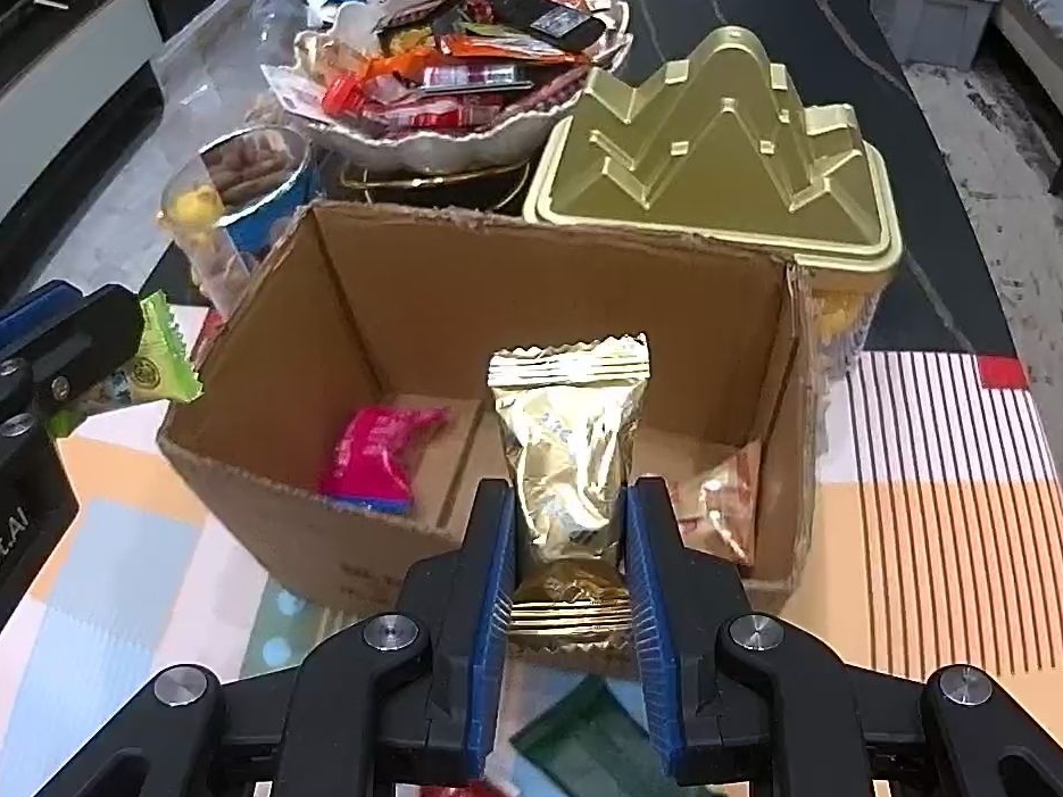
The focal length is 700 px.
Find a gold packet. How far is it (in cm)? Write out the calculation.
Location: (569, 407)
Opposite edges: (566, 346), (593, 647)
Apparent size = sqrt((593 - 566)^2 + (647 - 346)^2) = 302 px
True size: about 5.5 cm
Distance = focal length * true size / apparent size = 700 * 5.5 / 302 = 12.7 cm
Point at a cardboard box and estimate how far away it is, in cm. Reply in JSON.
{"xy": [373, 304], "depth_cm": 36.1}
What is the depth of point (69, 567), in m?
0.35
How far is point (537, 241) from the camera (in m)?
0.30
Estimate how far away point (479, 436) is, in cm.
39.7
